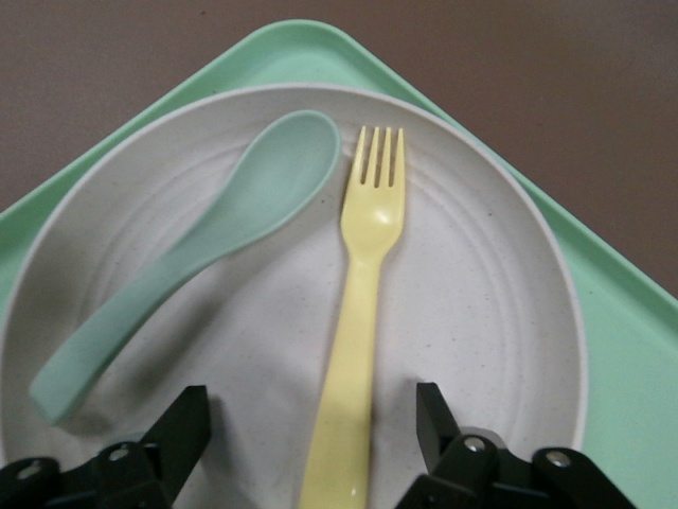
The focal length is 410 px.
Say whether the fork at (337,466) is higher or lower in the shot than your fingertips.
The fork at (337,466) is lower in the shot.
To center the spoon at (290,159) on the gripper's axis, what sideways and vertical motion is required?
The alignment correction needed for the spoon at (290,159) in the gripper's own frame is 10 mm to the left and 98 mm up.
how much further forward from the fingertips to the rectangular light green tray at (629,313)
7 mm ahead.
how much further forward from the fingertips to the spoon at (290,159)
14 mm ahead.
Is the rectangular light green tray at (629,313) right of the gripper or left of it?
Should be right.
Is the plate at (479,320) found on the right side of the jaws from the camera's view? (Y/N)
Y
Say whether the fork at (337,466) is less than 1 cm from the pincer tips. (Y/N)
N
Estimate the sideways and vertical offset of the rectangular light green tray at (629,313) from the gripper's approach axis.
You'd move 130 mm to the right and 35 mm up.
